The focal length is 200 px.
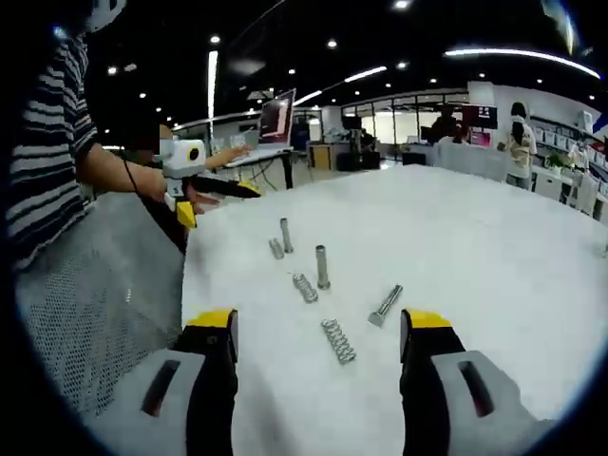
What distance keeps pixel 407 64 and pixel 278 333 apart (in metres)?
4.622

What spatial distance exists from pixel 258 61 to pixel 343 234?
13.074 ft

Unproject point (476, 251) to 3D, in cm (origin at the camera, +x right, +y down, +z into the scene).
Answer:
(29.8, 4.6, 27.5)

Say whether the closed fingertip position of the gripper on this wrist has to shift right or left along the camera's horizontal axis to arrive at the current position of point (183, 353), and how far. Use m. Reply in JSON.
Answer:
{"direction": "left", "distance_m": 0.054}

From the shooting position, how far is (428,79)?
3.088m

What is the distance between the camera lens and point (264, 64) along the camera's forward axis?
282.2 cm

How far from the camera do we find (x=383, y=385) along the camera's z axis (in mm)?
113

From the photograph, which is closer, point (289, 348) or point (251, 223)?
point (289, 348)

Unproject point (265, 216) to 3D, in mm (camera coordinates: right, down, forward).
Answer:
(-102, -21, 433)

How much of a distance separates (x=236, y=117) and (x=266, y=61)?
2.238 metres

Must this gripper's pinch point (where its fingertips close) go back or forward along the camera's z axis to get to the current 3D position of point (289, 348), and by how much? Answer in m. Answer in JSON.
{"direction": "forward", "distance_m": 0.028}

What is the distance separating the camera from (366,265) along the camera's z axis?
0.867ft

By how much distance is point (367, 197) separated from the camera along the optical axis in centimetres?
55.1

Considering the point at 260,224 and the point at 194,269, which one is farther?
the point at 260,224

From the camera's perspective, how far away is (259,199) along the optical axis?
53.7 cm

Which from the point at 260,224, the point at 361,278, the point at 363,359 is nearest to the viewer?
the point at 363,359

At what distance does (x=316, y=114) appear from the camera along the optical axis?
489.6cm

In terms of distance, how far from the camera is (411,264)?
25.9 centimetres

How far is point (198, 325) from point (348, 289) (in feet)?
0.582

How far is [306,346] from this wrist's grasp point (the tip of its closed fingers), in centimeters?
5.5

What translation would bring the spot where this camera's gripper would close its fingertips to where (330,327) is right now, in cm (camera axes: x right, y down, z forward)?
(1.3, 3.5, 4.9)

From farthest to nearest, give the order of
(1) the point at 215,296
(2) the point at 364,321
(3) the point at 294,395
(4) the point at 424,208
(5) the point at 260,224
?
(4) the point at 424,208 > (5) the point at 260,224 > (1) the point at 215,296 > (2) the point at 364,321 > (3) the point at 294,395

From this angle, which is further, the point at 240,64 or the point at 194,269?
the point at 240,64

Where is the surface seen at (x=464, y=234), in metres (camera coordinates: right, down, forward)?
(0.318, 0.018, 0.335)

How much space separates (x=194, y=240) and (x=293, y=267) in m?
0.210

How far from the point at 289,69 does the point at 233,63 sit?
1172 mm

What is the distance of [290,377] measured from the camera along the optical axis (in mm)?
126
